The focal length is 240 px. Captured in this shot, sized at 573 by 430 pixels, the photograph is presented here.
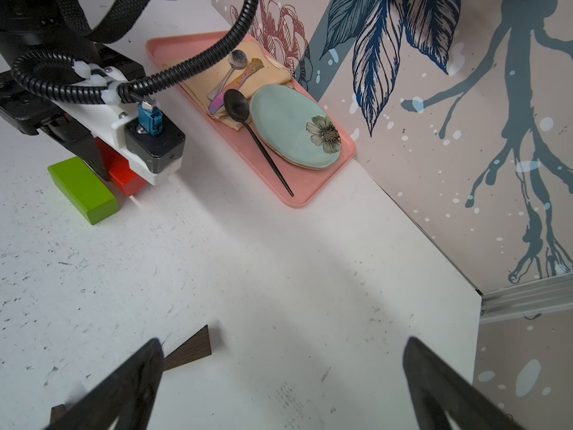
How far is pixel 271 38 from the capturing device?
558 millimetres

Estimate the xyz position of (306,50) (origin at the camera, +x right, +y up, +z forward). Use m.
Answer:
(0.043, 0.339, 0.531)

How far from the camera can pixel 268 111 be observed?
0.460 metres

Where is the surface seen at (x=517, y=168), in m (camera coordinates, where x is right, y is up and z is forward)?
(0.398, 0.075, 0.418)

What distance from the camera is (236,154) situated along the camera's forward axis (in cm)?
39.6

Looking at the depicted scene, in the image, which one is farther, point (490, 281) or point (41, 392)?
point (490, 281)

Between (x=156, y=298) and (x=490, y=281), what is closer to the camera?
(x=156, y=298)

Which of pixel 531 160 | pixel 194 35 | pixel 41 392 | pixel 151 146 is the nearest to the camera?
pixel 151 146

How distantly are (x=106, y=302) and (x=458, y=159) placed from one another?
0.582 meters

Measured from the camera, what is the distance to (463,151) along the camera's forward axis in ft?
1.482

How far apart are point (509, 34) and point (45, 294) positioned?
648 mm

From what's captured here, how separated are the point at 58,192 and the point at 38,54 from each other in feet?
0.500

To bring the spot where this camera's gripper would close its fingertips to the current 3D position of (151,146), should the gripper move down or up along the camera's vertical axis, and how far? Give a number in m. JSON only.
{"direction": "up", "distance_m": 0.095}

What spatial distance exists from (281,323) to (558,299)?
51.7 centimetres

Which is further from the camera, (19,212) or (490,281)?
(490,281)

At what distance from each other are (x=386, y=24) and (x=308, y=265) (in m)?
0.423

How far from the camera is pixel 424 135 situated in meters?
0.476

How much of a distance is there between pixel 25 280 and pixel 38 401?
96mm

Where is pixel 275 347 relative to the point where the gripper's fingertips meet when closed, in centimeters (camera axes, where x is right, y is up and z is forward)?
(-1.3, -9.6, 19.3)

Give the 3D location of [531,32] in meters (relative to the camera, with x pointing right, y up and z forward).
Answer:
(0.348, 0.241, 0.341)

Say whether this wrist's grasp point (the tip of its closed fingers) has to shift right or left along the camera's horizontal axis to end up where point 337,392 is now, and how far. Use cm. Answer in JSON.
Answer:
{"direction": "right", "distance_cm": 6.2}

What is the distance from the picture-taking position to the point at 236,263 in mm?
314

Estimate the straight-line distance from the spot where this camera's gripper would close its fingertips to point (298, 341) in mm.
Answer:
230

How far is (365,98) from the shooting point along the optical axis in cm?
50.7

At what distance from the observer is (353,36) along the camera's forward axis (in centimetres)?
46.9

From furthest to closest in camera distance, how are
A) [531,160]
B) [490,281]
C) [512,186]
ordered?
1. [490,281]
2. [512,186]
3. [531,160]

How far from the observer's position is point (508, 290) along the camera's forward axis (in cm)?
50.6
